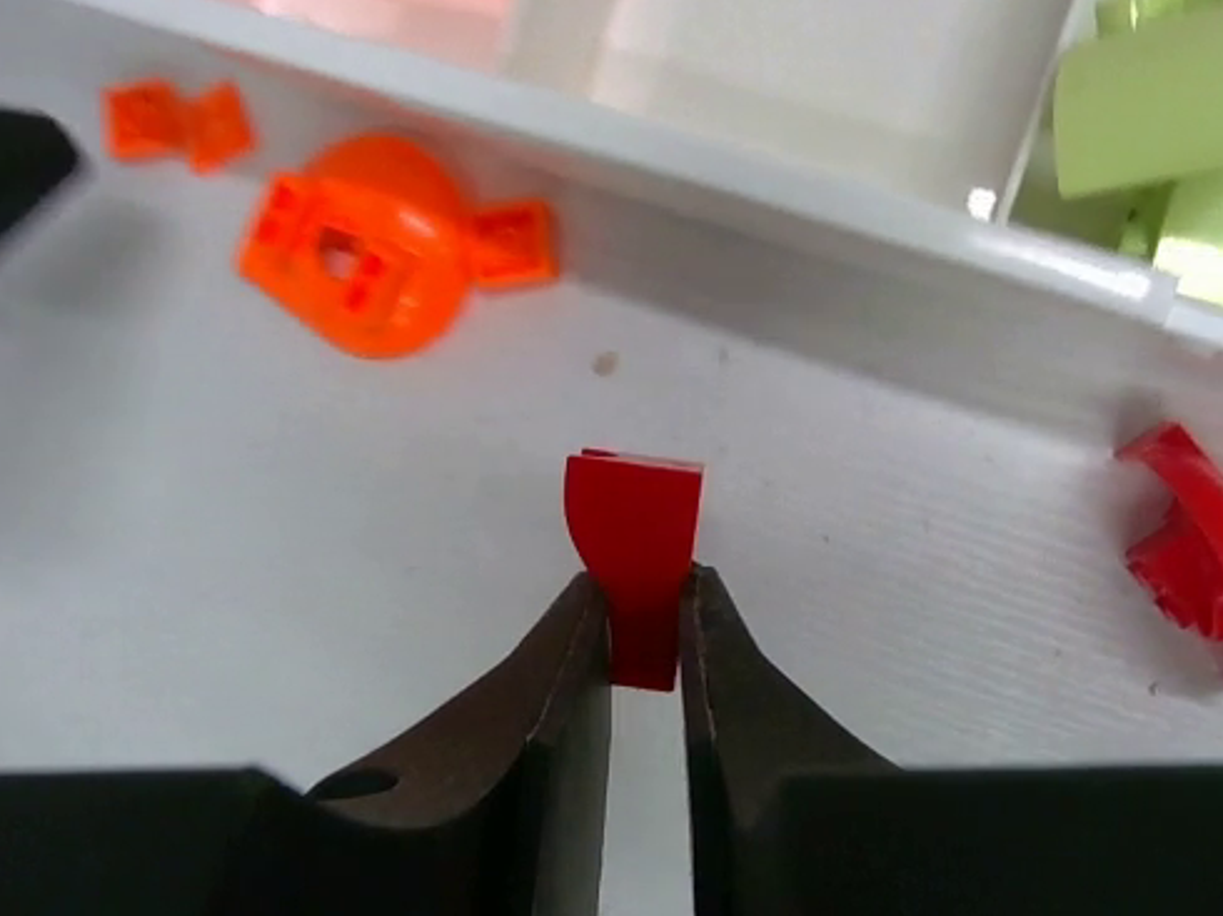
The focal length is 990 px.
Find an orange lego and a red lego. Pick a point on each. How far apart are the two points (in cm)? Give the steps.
Orange lego: at (143, 113), depth ≈ 22.4 cm
Red lego: at (632, 507), depth ≈ 13.2 cm
Gap across the image ≈ 14.5 cm
Depth gap = 22.4 - 13.2 = 9.2 cm
Distance = √(gap across the image² + depth gap²) = √(14.5² + 9.2²) = 17.2 cm
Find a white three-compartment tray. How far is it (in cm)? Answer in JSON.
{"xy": [792, 51], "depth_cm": 19.3}
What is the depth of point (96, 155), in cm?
23.1
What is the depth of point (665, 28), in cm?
19.8
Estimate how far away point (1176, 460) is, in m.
0.162
